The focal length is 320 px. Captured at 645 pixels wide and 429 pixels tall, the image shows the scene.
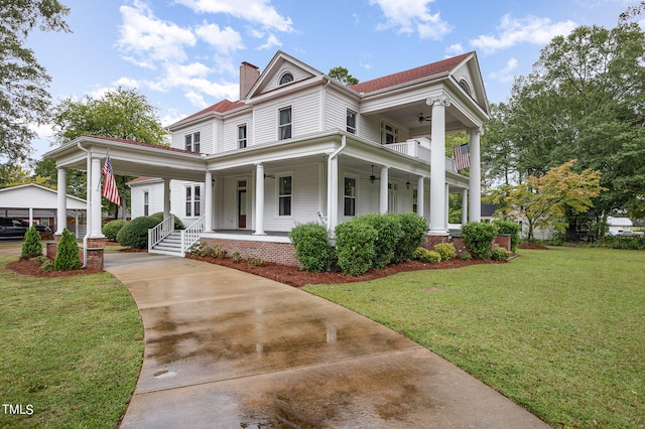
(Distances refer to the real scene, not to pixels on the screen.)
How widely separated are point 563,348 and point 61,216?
15.0 metres

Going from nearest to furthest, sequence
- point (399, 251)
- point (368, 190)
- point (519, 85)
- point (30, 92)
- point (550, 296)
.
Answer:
point (550, 296)
point (399, 251)
point (368, 190)
point (30, 92)
point (519, 85)

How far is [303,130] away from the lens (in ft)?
42.5

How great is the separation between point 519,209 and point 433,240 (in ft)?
46.0

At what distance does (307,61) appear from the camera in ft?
44.7

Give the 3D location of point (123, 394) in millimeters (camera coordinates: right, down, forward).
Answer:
(-1778, 1607, 2889)

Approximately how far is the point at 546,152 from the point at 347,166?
72.1 ft

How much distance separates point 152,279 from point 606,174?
2725cm

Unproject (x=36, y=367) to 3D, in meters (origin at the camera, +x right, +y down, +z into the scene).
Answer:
(-3.01, 1.61, 3.41)

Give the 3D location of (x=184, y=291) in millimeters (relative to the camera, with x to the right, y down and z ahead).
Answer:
(-3044, 1706, 7156)

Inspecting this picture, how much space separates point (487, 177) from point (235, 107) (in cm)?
2596

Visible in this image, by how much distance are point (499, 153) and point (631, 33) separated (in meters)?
11.6

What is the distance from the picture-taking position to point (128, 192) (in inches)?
1187

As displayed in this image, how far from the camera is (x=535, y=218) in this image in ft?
70.7

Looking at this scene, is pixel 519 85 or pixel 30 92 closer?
pixel 30 92

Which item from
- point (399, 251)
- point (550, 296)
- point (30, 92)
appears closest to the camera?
point (550, 296)

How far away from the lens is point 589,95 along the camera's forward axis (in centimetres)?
2545

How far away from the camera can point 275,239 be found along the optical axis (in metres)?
10.7

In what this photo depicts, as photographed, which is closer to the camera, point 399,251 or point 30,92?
point 399,251

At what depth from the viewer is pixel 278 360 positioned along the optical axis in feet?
12.0

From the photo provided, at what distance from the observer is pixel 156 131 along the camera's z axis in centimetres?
3114

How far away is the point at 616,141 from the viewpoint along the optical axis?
21.0 m
